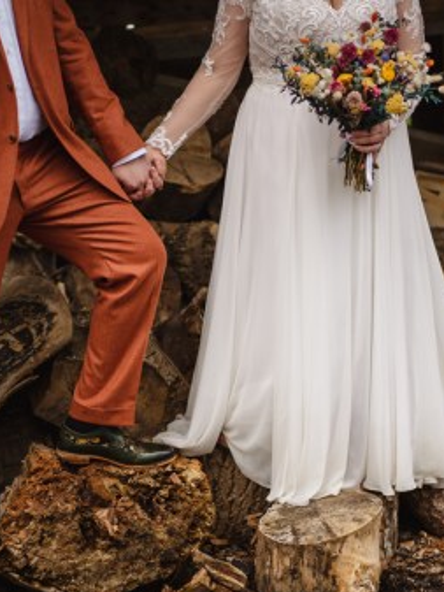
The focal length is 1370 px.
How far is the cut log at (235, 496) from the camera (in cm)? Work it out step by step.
Endpoints: (222, 446), (235, 546)
Physical span ≈ 40.6 cm
Span in pixels = √((235 - 222)² + (546 - 446)²) = 101 px
Depth = focal length × physical span / span in pixels = 1370 × 40.6 / 101 = 550.7 cm
